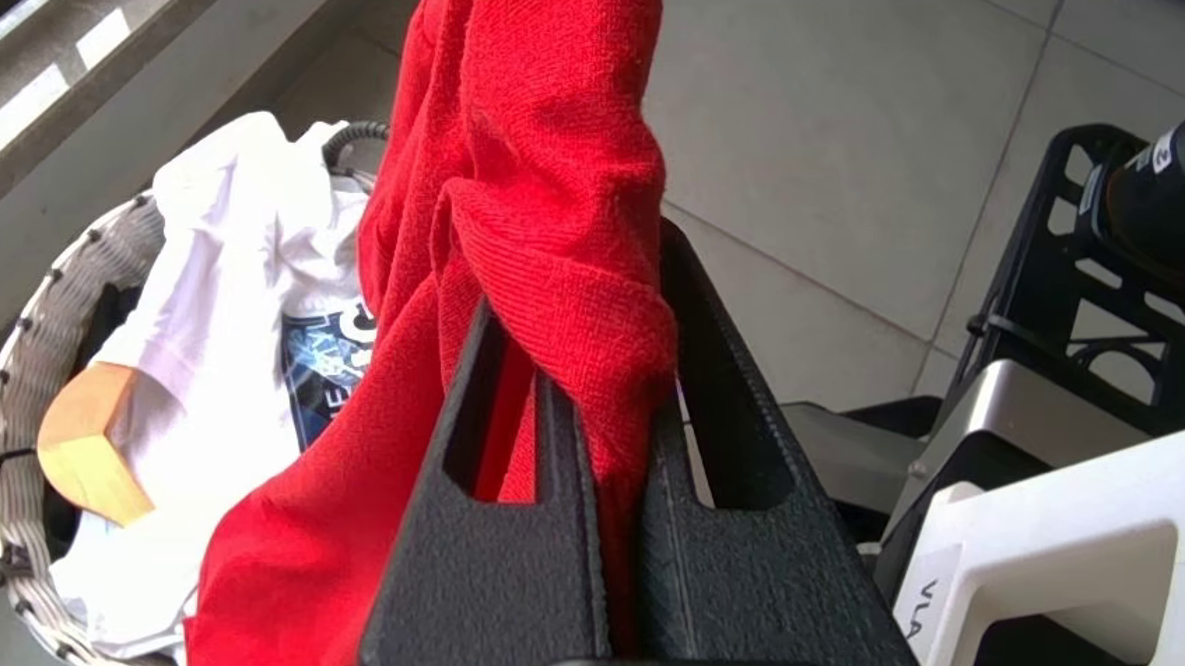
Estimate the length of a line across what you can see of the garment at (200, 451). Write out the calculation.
Actual size ≈ 37.4 cm
Edge pixels: (133, 656), (306, 133)
Size in the image = √((306 − 133)² + (656 − 133)²) = 551 px
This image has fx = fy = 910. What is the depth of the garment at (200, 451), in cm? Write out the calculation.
Distance = focal length × actual size ÷ size in the image = 910 × 37.4 ÷ 551 = 61.8 cm
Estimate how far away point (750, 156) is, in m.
1.199
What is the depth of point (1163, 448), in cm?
35.2
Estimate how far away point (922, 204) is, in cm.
119.4
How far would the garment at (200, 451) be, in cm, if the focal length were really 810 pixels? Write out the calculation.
Distance = focal length × actual size ÷ size in the image = 810 × 37.4 ÷ 551 = 55.0 cm
